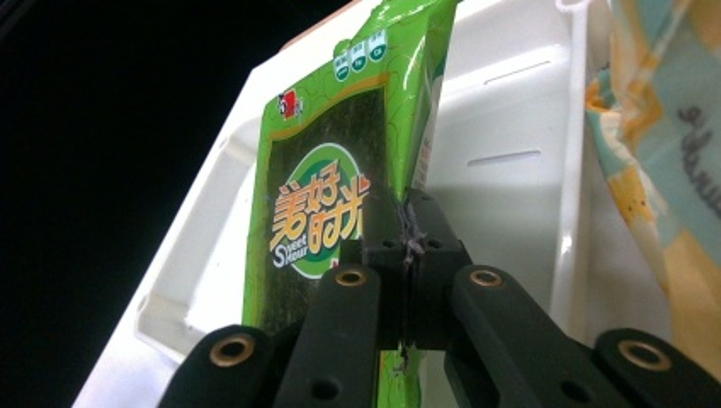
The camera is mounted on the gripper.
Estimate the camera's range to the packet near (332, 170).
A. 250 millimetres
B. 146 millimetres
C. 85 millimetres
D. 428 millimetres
B. 146 millimetres
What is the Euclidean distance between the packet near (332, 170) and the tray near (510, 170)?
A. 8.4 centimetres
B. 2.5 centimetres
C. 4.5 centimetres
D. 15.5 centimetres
A. 8.4 centimetres
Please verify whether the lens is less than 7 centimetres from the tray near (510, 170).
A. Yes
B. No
B. No
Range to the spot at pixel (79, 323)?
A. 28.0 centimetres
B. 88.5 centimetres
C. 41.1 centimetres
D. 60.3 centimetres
B. 88.5 centimetres
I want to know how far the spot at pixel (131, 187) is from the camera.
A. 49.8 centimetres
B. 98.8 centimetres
B. 98.8 centimetres
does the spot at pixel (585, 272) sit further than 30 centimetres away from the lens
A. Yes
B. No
B. No
